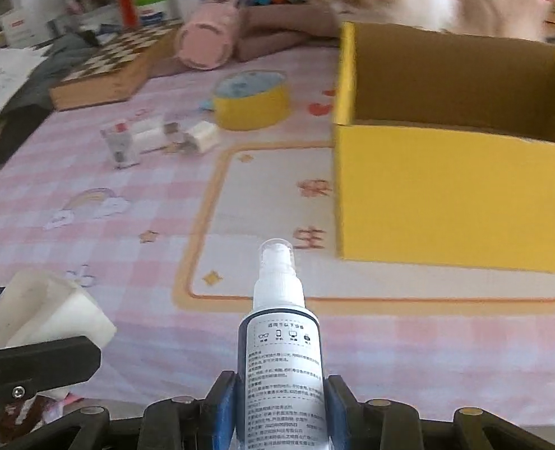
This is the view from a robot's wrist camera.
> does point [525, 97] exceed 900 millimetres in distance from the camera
no
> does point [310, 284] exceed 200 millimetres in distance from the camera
yes
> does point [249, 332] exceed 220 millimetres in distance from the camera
no
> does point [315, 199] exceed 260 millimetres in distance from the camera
yes
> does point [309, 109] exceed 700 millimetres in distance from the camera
no
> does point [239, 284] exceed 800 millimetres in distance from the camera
no
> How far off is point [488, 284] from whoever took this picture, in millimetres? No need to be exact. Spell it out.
two hundred eighty-one millimetres
